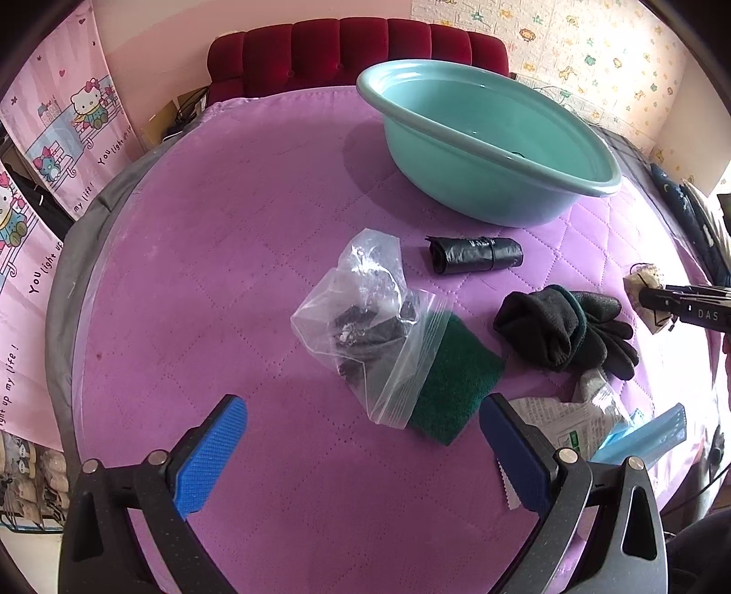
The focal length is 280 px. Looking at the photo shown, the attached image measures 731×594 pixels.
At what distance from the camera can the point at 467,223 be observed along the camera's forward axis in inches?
9.09

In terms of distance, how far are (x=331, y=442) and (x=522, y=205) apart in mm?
218

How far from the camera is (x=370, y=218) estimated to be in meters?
0.23

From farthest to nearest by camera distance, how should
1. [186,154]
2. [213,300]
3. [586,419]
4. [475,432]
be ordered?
1. [186,154]
2. [213,300]
3. [475,432]
4. [586,419]

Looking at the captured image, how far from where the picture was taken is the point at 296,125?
0.986 feet

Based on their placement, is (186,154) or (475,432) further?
(186,154)

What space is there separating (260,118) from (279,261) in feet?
0.91

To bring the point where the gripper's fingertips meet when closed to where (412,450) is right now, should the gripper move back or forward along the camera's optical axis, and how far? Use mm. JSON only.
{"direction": "forward", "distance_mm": 23}

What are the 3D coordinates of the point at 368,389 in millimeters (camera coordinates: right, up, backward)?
(4, -41, -152)

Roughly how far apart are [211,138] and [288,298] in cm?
29.6

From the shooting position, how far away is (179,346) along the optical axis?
17.6 centimetres

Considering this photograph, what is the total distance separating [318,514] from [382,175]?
28.9cm

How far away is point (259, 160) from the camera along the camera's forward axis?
0.869ft

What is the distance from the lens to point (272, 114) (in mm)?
319

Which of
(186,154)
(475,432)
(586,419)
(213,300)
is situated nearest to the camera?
(586,419)

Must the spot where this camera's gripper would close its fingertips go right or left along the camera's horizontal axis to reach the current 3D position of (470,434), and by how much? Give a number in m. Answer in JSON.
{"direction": "right", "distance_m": 0.070}

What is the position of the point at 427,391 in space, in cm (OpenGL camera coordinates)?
(4.0, -4.5, -16.1)

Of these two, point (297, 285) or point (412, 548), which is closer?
point (412, 548)

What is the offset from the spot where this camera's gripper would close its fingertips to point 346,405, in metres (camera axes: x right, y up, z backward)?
(-0.009, -0.019, -0.035)

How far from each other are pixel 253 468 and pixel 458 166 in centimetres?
24.3

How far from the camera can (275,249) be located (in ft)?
0.70

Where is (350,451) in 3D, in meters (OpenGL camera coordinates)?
(-0.006, -0.080, -0.153)

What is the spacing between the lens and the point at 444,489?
0.14 meters

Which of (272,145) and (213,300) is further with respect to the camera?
(272,145)

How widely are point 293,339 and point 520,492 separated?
0.16 m

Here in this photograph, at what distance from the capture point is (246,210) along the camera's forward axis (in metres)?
0.23

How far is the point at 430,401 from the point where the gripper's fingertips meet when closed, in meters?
0.05
